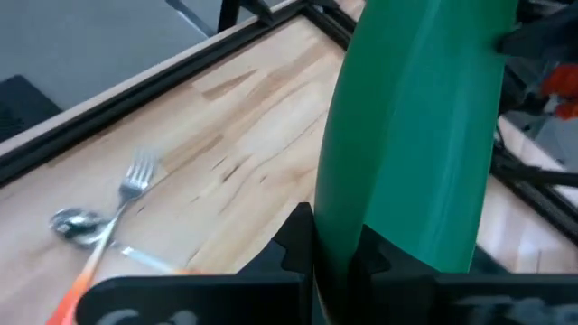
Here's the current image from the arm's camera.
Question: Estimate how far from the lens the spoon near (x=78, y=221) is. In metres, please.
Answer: ~0.298 metres

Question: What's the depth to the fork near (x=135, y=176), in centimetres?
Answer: ~34.0 centimetres

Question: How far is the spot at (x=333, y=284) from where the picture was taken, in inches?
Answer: ~3.1 inches

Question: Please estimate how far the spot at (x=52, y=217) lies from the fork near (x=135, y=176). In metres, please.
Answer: ~0.086 metres

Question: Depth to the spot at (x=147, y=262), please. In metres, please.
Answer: ~0.306 metres

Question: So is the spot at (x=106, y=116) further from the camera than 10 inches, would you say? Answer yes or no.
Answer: Yes

